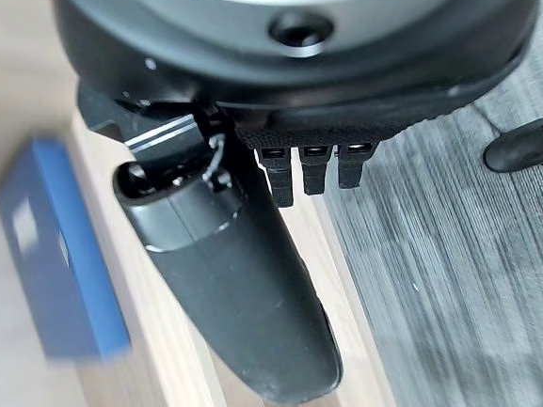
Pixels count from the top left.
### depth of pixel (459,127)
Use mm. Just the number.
542

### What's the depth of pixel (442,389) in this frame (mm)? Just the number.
587

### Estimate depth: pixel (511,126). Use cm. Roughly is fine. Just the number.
50

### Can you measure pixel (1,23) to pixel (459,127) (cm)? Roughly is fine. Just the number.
64

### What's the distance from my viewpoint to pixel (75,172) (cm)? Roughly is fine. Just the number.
34

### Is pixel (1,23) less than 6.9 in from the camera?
no

